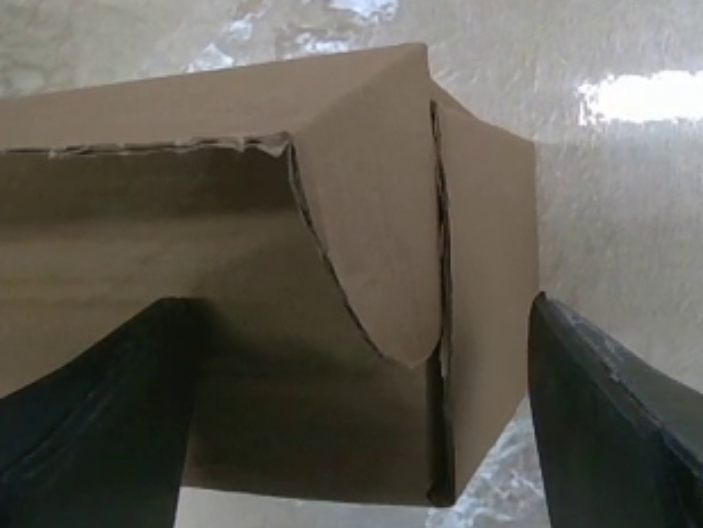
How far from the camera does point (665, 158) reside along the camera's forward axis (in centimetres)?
21.5

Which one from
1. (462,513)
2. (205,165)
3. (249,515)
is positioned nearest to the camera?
(205,165)

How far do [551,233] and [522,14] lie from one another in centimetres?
5.6

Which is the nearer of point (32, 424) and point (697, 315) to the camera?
point (32, 424)

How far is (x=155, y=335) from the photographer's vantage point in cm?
12.6

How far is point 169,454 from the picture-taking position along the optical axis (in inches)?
5.02

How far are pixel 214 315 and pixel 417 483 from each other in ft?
0.132

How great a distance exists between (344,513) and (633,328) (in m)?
0.093

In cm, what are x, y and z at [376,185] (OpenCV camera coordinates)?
(0.3, -1.0, 11.2)

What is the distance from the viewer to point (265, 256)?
13.7cm

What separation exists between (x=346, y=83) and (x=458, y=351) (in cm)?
4.8

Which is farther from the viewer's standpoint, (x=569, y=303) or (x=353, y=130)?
(x=569, y=303)

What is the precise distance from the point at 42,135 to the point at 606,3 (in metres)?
0.153

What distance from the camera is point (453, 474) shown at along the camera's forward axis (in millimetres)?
133

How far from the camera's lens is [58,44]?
0.879 feet

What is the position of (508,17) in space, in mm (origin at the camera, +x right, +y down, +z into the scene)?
(40, -63, 224)

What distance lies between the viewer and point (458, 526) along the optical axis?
0.239 m

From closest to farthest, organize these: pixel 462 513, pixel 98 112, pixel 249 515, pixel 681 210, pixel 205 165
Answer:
pixel 98 112, pixel 205 165, pixel 681 210, pixel 462 513, pixel 249 515

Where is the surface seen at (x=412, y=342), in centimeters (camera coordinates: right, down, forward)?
(0.8, 1.1, 12.3)

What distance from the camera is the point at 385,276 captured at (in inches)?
4.52

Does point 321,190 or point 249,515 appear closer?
point 321,190

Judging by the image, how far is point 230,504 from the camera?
260 millimetres

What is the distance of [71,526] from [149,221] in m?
0.065
